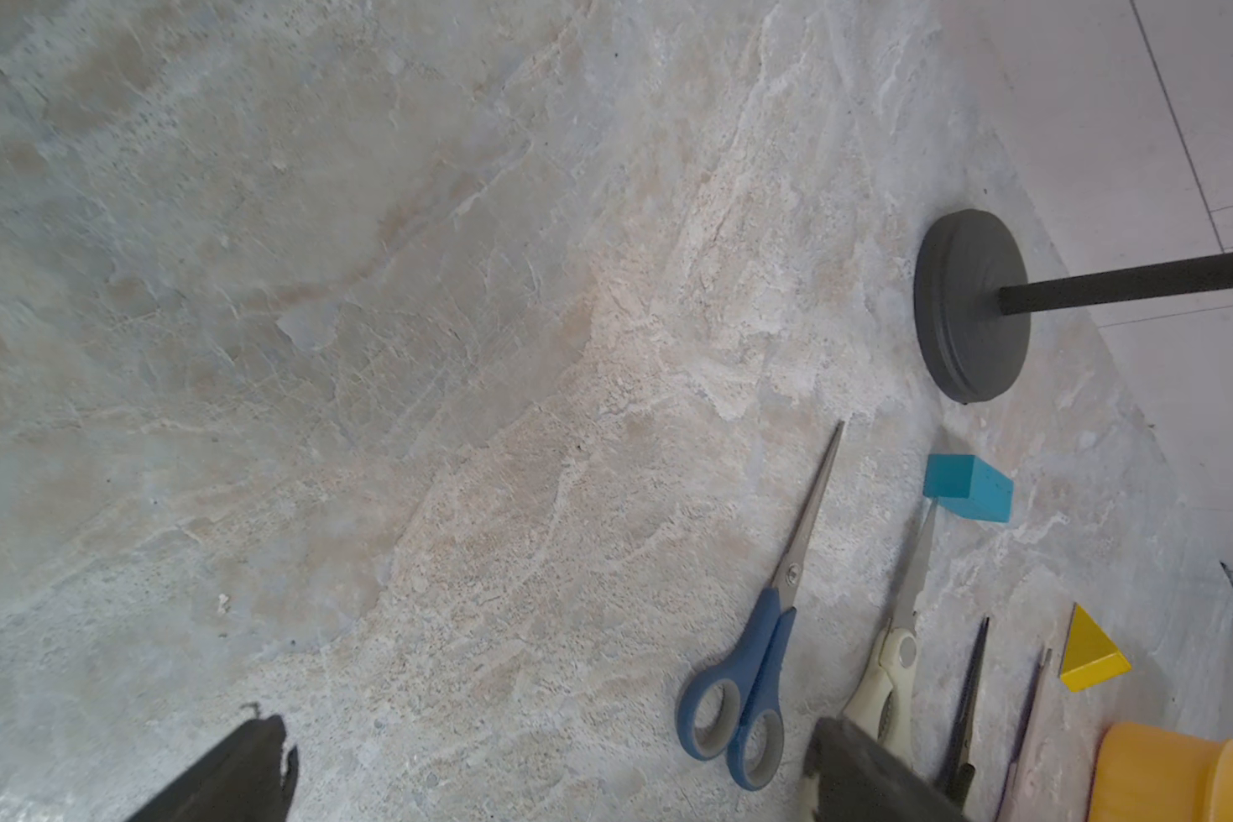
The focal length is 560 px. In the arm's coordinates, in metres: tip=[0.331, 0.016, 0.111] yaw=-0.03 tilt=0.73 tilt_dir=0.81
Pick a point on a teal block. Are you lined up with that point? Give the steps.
Teal block: pixel (969, 485)
Going straight down, the gripper lands at: (393, 602)
Offset right in the picture ≈ 0.312 m
Offset up in the picture ≈ 0.025 m
Picture right, in the arm's axes = (cos(yaw), sin(yaw)) = (cos(-0.03), sin(-0.03)) = (1.000, -0.030)
Picture up, in the arm's axes = (-sin(yaw), cos(yaw)) = (0.030, 1.000)
Move = offset right * picture right + offset up * picture up = 0.312 * (1.000, -0.030) + 0.025 * (0.030, 1.000) = (0.313, 0.016) m
Goal = tip + move = (0.331, 0.016) + (0.313, 0.016) = (0.644, 0.032) m
Distance to move = sqrt(0.313^2 + 0.016^2) = 0.313 m
Lined up (within 0.02 m)? 0.313 >= 0.02, so no
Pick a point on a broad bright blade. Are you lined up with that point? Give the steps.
Broad bright blade: pixel (923, 534)
Going straight down, the gripper lands at: (393, 602)
Offset right in the picture ≈ 0.299 m
Offset up in the picture ≈ -0.001 m
Picture right, in the arm's axes = (cos(yaw), sin(yaw)) = (cos(-0.03), sin(-0.03)) = (1.000, -0.030)
Picture up, in the arm's axes = (-sin(yaw), cos(yaw)) = (0.030, 1.000)
Move = offset right * picture right + offset up * picture up = 0.299 * (1.000, -0.030) + (-0.001) * (0.030, 1.000) = (0.299, -0.010) m
Goal = tip + move = (0.331, 0.016) + (0.299, -0.010) = (0.630, 0.006) m
Distance to move = sqrt(0.299^2 + (-0.010)^2) = 0.299 m
Lined up (within 0.02 m)? 0.299 >= 0.02, so no
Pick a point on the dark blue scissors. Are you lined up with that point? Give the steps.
Dark blue scissors: pixel (744, 674)
Going straight down, the gripper lands at: (393, 602)
Offset right in the picture ≈ 0.150 m
Offset up in the picture ≈ -0.048 m
Picture right, in the arm's axes = (cos(yaw), sin(yaw)) = (cos(-0.03), sin(-0.03)) = (1.000, -0.030)
Picture up, in the arm's axes = (-sin(yaw), cos(yaw)) = (0.030, 1.000)
Move = offset right * picture right + offset up * picture up = 0.150 * (1.000, -0.030) + (-0.048) * (0.030, 1.000) = (0.149, -0.052) m
Goal = tip + move = (0.331, 0.016) + (0.149, -0.052) = (0.480, -0.036) m
Distance to move = sqrt(0.149^2 + (-0.052)^2) = 0.158 m
Lined up (within 0.02 m)? 0.158 >= 0.02, so no
